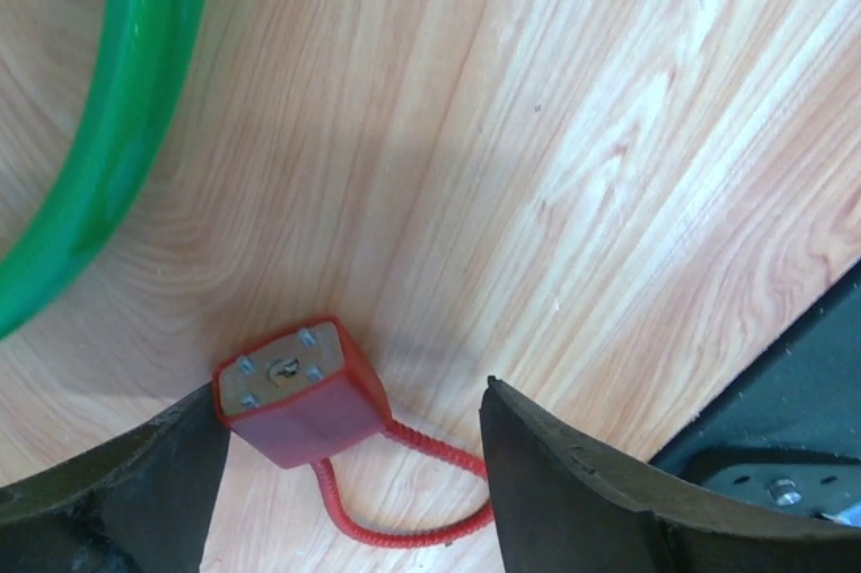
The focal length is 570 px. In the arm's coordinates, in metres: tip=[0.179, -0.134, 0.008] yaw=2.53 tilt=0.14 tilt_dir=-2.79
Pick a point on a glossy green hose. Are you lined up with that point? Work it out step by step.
Glossy green hose: at (150, 26)
Spot straight below the gripper: (354, 387)
Gap right in the image ≈ -0.029 m
Gap up in the image ≈ 0.091 m
Image right, in the arm's axes = (cos(yaw), sin(yaw)) = (cos(2.53), sin(2.53)) = (-0.819, 0.574)
Image up, in the arm's axes = (-sin(yaw), cos(yaw)) = (-0.574, -0.819)
Move = gap right × image right + gap up × image up = -0.029 × (-0.819, 0.574) + 0.091 × (-0.574, -0.819) = (-0.028, -0.091) m
Target = tip + move = (0.179, -0.134) + (-0.028, -0.091) = (0.151, -0.225) m
Distance to move = √((-0.028)² + (-0.091)²) = 0.095 m
Lined up (within 0.02 m)? 0.095 ≥ 0.02, so no
